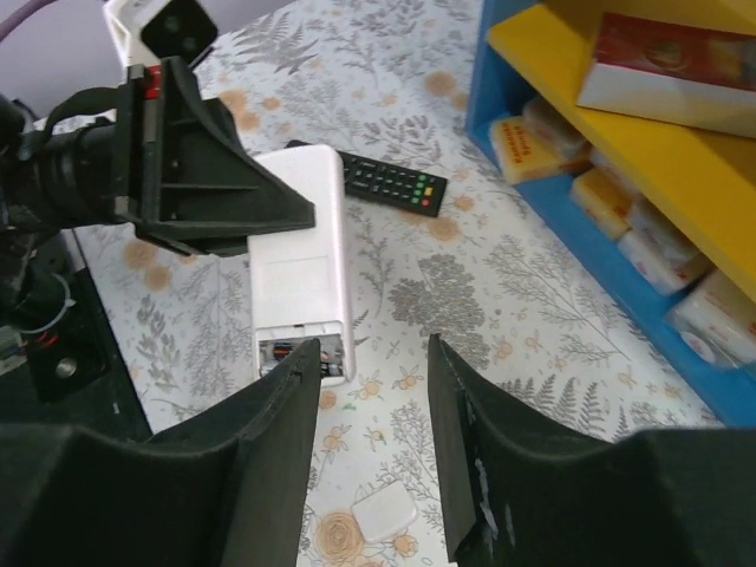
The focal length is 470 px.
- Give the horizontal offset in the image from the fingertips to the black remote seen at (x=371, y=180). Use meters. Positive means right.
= -0.008
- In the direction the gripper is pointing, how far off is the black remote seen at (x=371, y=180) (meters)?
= 0.327
